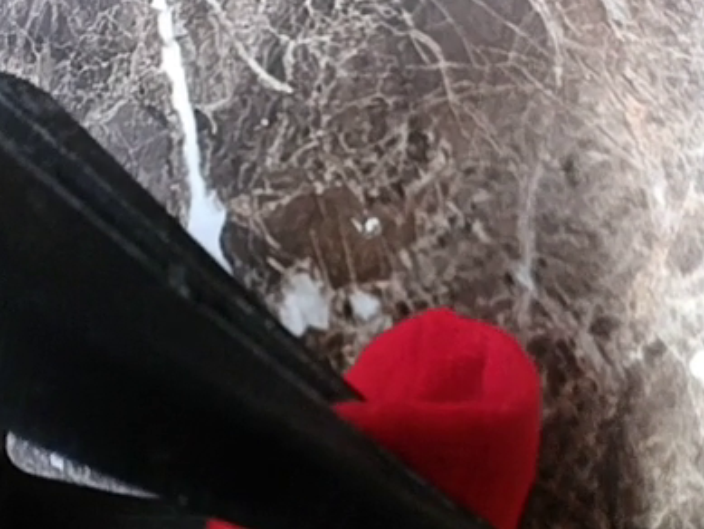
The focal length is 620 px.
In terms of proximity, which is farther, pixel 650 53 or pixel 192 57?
pixel 192 57

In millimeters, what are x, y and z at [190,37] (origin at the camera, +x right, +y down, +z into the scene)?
(-34, -50, 126)

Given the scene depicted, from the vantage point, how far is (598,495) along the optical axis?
0.271 feet

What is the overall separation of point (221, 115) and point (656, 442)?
0.321ft

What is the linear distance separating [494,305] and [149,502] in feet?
0.19

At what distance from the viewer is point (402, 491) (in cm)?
5.3

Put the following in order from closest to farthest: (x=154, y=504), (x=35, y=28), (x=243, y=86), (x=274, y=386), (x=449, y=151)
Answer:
(x=274, y=386) → (x=154, y=504) → (x=449, y=151) → (x=243, y=86) → (x=35, y=28)

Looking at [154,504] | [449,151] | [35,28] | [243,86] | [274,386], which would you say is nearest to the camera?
[274,386]

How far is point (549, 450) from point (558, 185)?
0.128 ft

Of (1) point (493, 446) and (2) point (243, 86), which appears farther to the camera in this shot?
(2) point (243, 86)

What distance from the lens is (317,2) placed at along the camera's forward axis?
11.1 centimetres

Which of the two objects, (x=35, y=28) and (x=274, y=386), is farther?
(x=35, y=28)

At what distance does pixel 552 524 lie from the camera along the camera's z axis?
8.6 centimetres

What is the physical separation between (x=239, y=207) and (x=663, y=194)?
0.07 metres

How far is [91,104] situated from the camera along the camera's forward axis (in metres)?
0.14

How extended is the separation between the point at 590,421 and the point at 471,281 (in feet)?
0.09

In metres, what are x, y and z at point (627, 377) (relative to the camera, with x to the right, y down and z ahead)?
(0.040, 0.016, 0.082)

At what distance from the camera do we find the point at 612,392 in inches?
3.27

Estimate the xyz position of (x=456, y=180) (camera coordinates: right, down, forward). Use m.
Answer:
(0.017, -0.013, 0.096)

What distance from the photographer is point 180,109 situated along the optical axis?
127mm

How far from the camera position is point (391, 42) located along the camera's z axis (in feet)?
0.34

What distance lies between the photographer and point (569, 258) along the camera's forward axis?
3.45 inches

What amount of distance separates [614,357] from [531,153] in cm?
3.3
